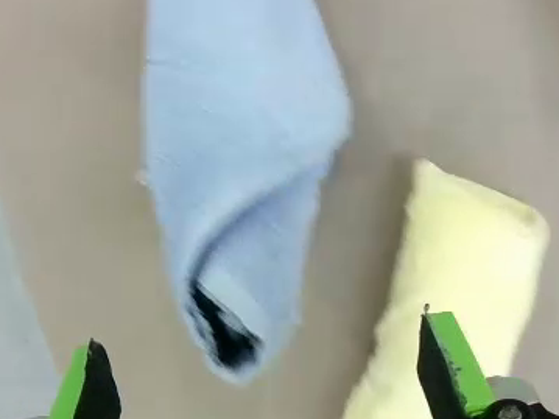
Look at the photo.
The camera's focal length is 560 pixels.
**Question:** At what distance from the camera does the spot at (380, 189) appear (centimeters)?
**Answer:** Roughly 33.4 centimeters from the viewpoint.

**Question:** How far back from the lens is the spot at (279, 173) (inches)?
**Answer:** Looks like 7.1 inches.

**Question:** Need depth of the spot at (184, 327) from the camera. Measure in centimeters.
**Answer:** About 36.6 centimeters from the camera.

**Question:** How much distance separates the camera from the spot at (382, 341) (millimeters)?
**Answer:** About 306 millimeters from the camera.

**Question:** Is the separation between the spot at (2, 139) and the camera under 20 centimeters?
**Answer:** No.

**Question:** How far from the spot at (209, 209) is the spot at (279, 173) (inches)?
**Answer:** approx 1.1 inches

